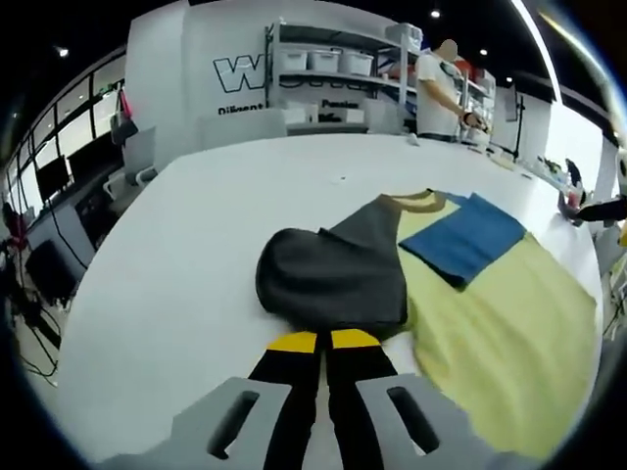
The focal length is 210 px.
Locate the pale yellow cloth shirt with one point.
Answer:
(499, 334)

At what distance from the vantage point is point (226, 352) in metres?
0.123

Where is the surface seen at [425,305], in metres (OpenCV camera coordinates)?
(0.090, 0.059, 0.150)

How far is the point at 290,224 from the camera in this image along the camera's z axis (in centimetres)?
25.7

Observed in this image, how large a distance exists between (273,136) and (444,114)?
1.133 metres

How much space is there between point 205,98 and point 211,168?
6.744 ft

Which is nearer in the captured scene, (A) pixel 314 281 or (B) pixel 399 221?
(A) pixel 314 281

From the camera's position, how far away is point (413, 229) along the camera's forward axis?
24.1 centimetres

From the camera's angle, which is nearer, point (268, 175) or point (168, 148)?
point (268, 175)

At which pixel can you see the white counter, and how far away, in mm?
[196, 256], 207 mm

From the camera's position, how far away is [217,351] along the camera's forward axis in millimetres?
122

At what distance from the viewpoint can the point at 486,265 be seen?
0.601ft

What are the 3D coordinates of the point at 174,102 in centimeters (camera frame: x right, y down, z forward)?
(-149.0, -138.1, 144.3)

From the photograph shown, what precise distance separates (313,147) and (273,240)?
55.7 cm

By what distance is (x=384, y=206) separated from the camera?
29.1 cm

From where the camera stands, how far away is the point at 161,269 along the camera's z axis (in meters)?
0.186

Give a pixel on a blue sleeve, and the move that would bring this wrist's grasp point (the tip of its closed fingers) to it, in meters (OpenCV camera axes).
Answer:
(460, 240), offset (0.187, -0.043, 0.097)

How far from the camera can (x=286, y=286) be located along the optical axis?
5.60 inches

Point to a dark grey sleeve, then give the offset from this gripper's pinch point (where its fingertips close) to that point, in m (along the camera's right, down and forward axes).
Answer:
[334,279], offset (0.014, -0.020, 0.014)

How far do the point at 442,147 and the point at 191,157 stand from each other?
1.190 meters

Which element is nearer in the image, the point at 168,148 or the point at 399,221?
the point at 399,221

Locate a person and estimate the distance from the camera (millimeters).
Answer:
[441,94], 920 millimeters
